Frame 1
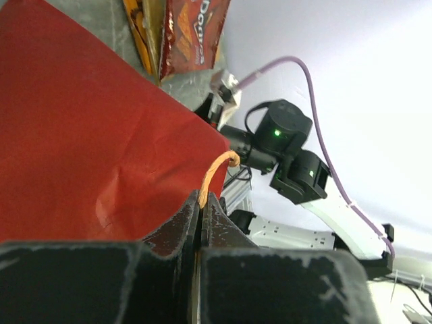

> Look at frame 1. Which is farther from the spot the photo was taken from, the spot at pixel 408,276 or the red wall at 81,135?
the spot at pixel 408,276
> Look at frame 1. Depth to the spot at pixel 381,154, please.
727mm
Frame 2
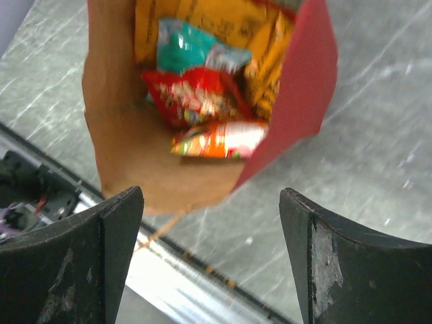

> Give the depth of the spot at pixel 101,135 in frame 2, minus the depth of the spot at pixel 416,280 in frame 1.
-456mm
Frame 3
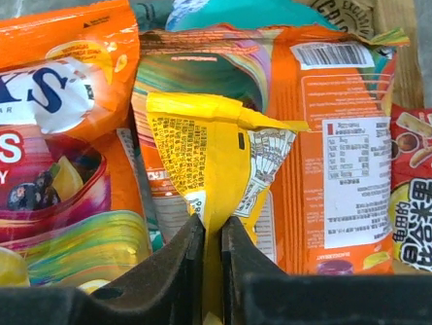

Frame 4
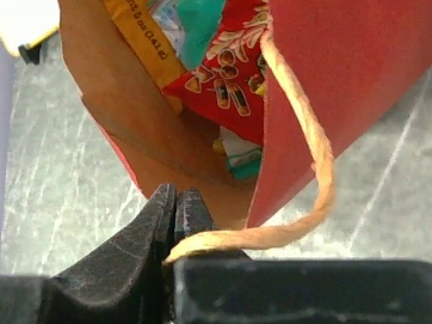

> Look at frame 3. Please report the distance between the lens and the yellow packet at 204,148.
142mm
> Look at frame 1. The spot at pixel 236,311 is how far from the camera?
29mm
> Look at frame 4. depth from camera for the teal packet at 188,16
283mm
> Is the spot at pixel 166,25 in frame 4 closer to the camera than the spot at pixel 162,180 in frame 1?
no
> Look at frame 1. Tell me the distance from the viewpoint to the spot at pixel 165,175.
201mm
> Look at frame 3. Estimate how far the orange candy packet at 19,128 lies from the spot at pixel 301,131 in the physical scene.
113mm
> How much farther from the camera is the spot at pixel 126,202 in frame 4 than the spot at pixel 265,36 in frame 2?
266mm
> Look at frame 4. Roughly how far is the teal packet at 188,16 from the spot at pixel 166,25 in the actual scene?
15mm
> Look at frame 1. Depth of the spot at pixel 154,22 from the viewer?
452mm
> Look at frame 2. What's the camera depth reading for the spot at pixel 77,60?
556mm
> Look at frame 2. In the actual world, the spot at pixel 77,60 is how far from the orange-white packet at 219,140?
411mm
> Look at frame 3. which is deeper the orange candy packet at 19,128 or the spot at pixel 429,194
the spot at pixel 429,194
